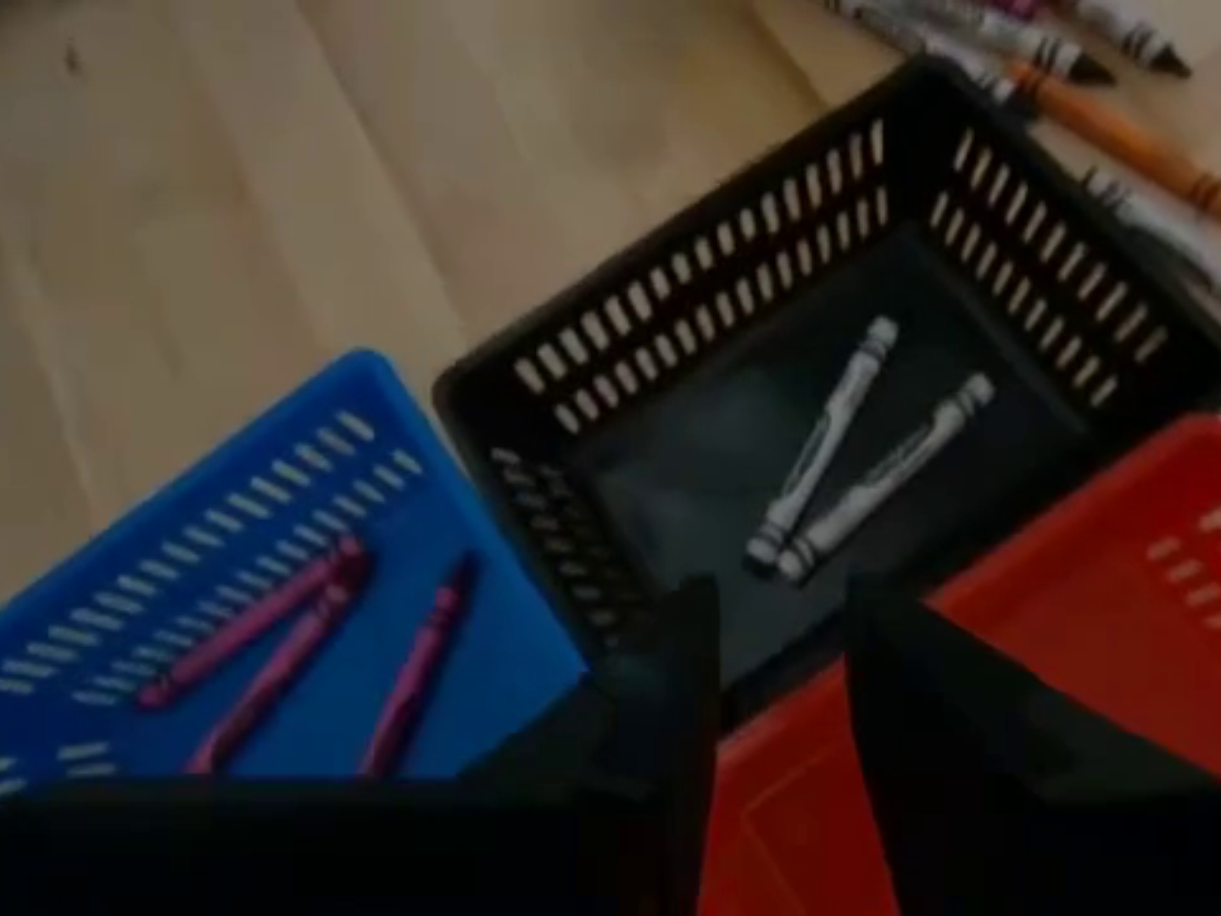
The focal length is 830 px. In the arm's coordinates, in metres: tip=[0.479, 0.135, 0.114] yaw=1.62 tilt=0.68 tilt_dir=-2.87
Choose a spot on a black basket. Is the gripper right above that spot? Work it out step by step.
Black basket: at (647, 382)
Going straight down, the gripper lands at: (826, 656)
Gap right in the image ≈ -0.047 m
Gap up in the image ≈ 0.077 m
Image right, in the arm's axes = (cos(yaw), sin(yaw)) = (cos(1.62), sin(1.62)) = (-0.049, 0.999)
Image up, in the arm's axes = (-sin(yaw), cos(yaw)) = (-0.999, -0.049)
Move = gap right · image right + gap up · image up = -0.047 · (-0.049, 0.999) + 0.077 · (-0.999, -0.049) = (-0.075, -0.051) m
New position = tip + move = (0.479, 0.135) + (-0.075, -0.051) = (0.404, 0.084) m
Distance to move = √((-0.075)² + (-0.051)²) = 0.091 m
Lined up (within 0.02 m)? 0.091 ≥ 0.02, so no
